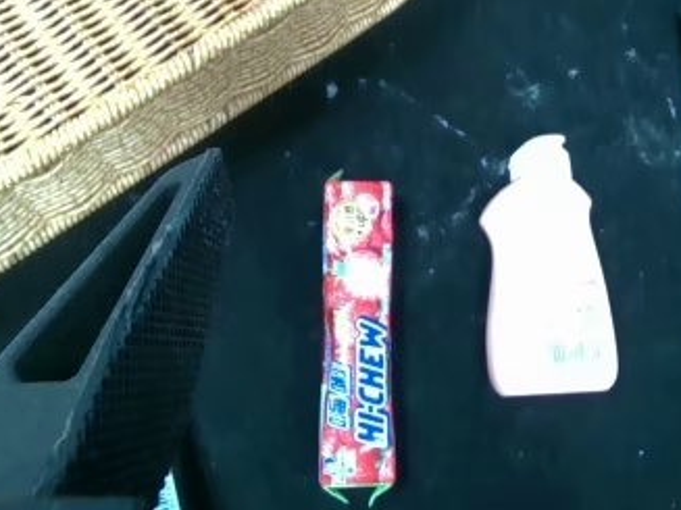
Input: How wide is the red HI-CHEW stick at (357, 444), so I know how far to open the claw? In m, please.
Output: 0.027 metres, roughly.
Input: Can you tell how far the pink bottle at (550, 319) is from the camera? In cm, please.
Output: Approximately 27.9 centimetres.
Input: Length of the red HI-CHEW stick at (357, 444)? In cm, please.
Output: Best guess, 12.4 centimetres.
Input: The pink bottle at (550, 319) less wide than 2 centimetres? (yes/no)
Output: no
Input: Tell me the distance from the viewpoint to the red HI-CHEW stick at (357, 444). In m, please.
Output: About 0.264 metres.
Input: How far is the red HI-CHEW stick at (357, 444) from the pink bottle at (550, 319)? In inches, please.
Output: ~3.6 inches
